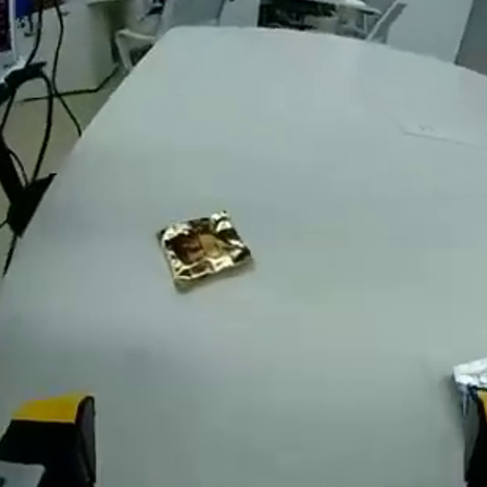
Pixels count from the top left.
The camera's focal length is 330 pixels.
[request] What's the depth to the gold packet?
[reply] 0.260 metres
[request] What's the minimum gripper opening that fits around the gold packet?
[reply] 0.062 metres
